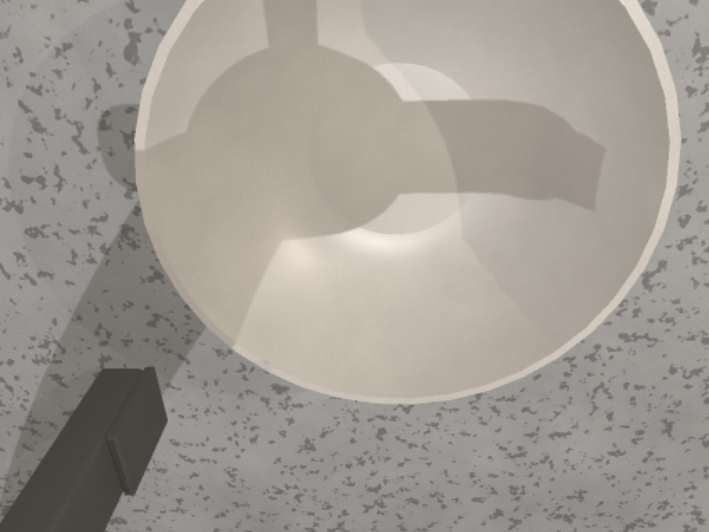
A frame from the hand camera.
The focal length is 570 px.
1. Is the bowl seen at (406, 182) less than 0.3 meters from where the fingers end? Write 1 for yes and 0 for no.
1
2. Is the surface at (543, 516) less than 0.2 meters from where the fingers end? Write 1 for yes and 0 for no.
0
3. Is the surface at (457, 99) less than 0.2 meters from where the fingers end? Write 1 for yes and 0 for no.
1
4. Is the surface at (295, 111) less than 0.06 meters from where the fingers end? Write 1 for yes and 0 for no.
0
